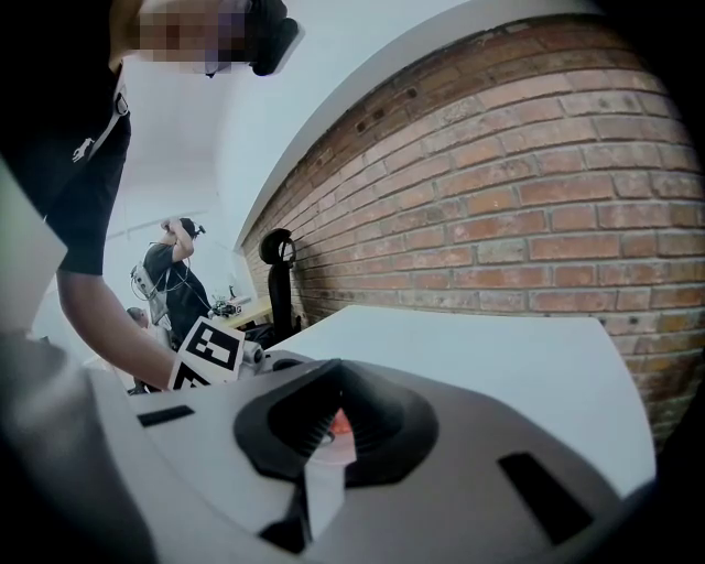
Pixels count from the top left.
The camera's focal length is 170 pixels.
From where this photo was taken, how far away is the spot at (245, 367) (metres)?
Estimated at 0.162 m.

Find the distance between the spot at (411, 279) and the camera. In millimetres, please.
The camera is 468 mm from the spot at (411, 279).

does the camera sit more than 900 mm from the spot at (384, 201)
no

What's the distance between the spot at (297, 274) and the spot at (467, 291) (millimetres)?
Roughly 838 mm in a straight line.

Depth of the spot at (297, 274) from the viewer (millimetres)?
951 mm or so.

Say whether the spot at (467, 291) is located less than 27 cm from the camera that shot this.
no

